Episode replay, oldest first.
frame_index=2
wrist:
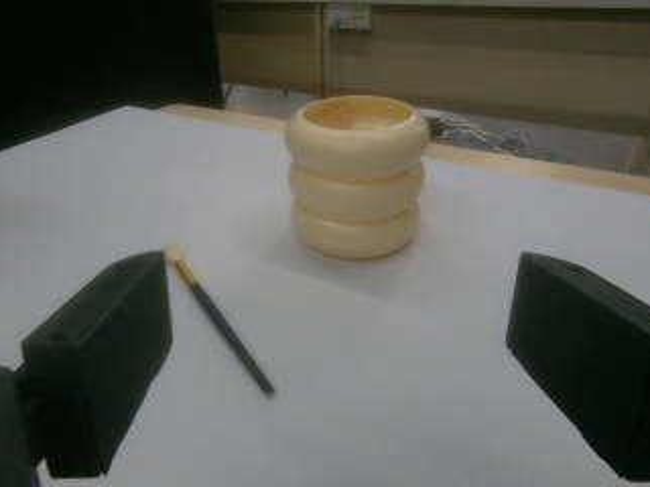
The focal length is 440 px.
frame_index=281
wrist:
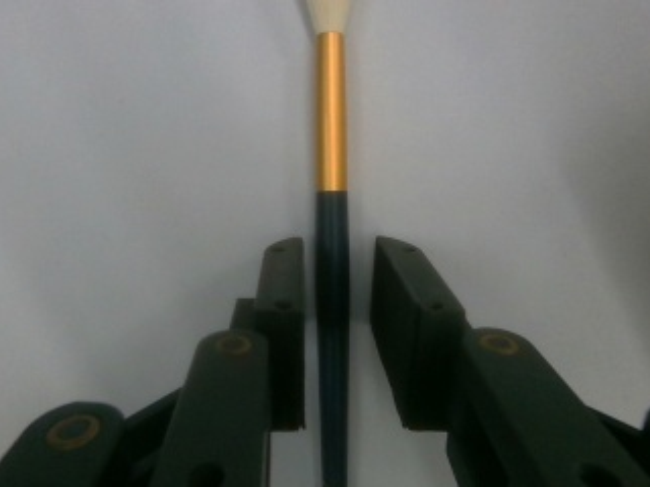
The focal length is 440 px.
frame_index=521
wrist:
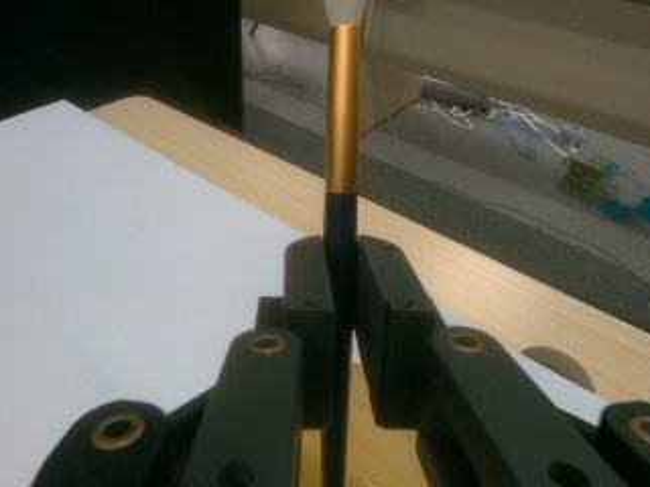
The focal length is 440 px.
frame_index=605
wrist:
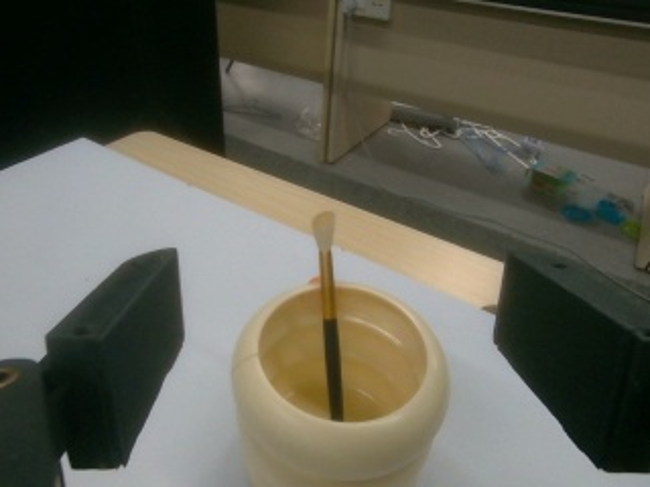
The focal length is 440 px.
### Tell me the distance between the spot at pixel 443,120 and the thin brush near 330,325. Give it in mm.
roughly 2129mm

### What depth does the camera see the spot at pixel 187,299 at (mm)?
roughly 352mm

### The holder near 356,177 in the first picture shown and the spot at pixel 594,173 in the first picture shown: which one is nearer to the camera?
the holder near 356,177 in the first picture shown

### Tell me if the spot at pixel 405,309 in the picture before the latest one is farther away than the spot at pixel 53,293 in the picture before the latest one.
no

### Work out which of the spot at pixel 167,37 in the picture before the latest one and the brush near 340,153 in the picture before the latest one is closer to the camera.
the brush near 340,153 in the picture before the latest one

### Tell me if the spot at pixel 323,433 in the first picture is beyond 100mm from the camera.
yes

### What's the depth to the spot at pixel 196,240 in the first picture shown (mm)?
roughly 361mm

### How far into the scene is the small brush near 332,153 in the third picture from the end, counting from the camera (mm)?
roughly 89mm

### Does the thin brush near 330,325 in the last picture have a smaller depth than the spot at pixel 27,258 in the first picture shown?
yes

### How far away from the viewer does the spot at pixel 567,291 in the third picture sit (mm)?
roughly 1317mm

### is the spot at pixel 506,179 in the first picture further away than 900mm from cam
no

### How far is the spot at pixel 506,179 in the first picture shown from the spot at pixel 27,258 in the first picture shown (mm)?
roughly 440mm

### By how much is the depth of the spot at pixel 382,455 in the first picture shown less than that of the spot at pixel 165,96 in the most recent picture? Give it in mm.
1102mm

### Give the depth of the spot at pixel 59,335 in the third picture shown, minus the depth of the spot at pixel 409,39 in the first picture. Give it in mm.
-1309mm

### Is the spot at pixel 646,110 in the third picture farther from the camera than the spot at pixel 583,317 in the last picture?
yes

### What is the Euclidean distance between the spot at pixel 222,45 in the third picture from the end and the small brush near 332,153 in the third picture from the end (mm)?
roughly 44mm

